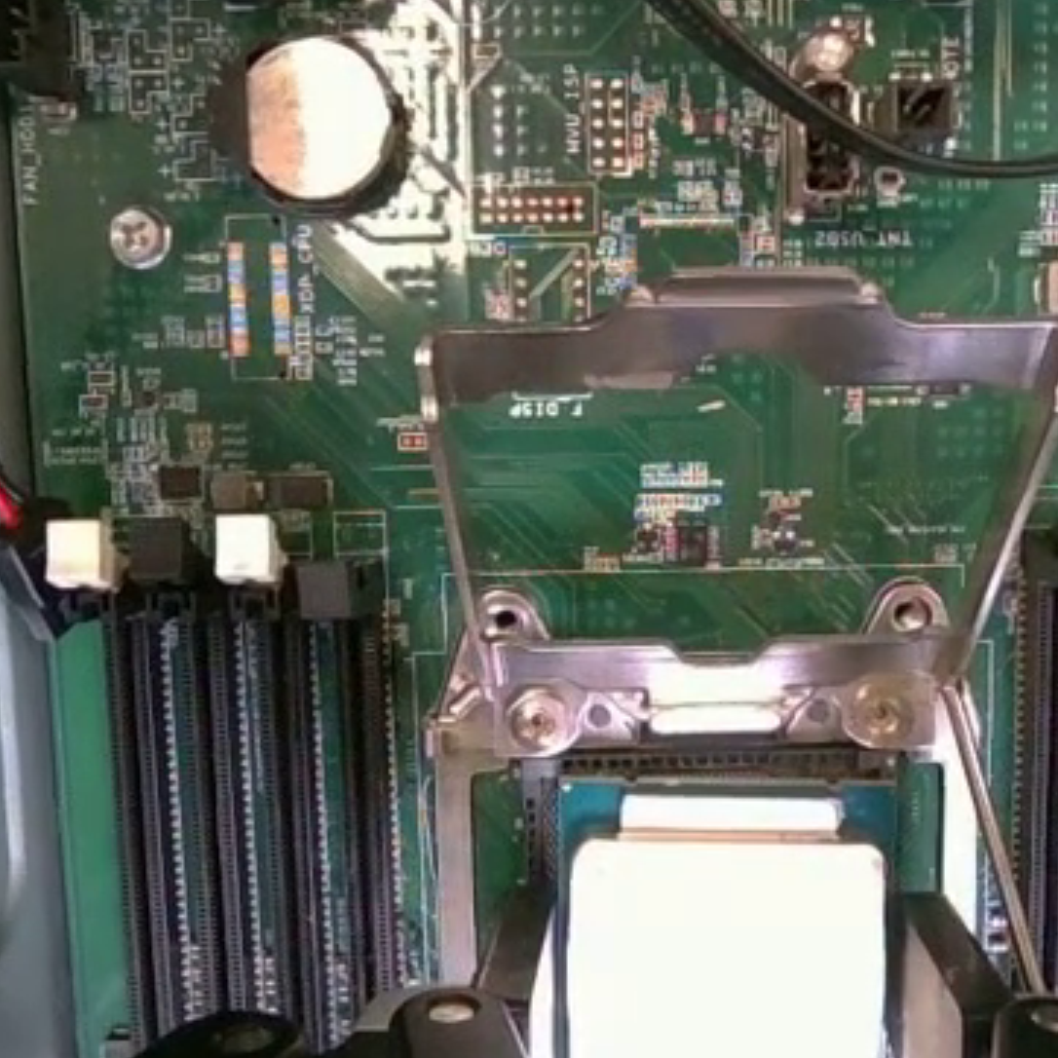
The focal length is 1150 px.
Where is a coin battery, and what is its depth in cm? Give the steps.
Pixel: (311, 127)
Endpoints: (325, 36), (325, 214)
Span in the image = 214 − 36 = 178 px
Physical span ≈ 2.2 cm
Depth = focal length × physical span ÷ span in the image = 1150 × 2.2 ÷ 178 = 14.2 cm
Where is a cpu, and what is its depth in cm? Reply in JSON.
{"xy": [726, 986], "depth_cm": 13.7}
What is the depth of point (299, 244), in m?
0.151
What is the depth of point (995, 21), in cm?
15.0
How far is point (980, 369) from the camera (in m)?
0.108
